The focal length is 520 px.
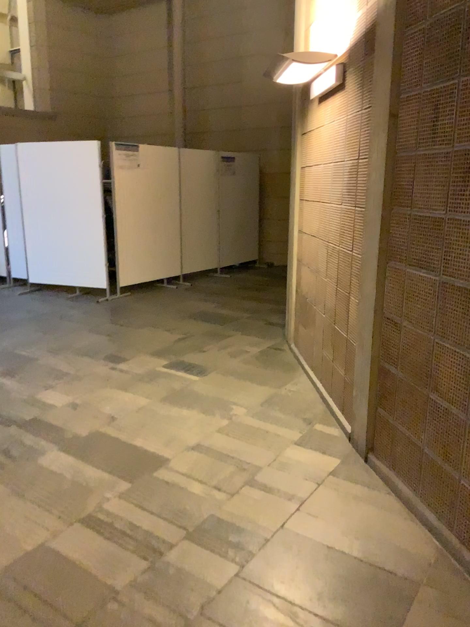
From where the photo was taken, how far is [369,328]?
8.78 feet

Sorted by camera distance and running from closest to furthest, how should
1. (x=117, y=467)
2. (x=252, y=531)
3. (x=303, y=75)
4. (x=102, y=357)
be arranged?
(x=252, y=531) → (x=117, y=467) → (x=303, y=75) → (x=102, y=357)

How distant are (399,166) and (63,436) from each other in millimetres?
2336

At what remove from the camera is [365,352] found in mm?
2742

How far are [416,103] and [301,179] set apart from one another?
181 cm

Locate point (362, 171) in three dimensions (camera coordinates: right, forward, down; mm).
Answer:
(658, 2666, -693)

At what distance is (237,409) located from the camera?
3.43 meters

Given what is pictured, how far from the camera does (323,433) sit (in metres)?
3.10

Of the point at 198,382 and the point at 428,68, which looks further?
the point at 198,382

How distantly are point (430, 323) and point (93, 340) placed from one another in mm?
3491

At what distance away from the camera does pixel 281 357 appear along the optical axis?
4445 millimetres

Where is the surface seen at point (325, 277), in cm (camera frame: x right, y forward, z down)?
(60, 343, -20)

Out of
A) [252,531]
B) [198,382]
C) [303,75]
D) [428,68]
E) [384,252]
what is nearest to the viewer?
[428,68]

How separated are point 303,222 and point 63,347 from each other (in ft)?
7.86

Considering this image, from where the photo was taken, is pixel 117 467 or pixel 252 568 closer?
pixel 252 568

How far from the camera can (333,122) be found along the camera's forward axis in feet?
10.6

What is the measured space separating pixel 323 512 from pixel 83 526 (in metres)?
1.07

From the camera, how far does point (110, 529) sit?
224 cm

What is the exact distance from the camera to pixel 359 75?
2699 millimetres

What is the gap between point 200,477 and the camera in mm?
2639

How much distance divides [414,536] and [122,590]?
1205 millimetres

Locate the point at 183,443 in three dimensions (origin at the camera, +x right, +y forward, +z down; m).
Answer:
(-0.29, 2.98, 0.78)

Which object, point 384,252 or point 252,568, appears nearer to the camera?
point 252,568
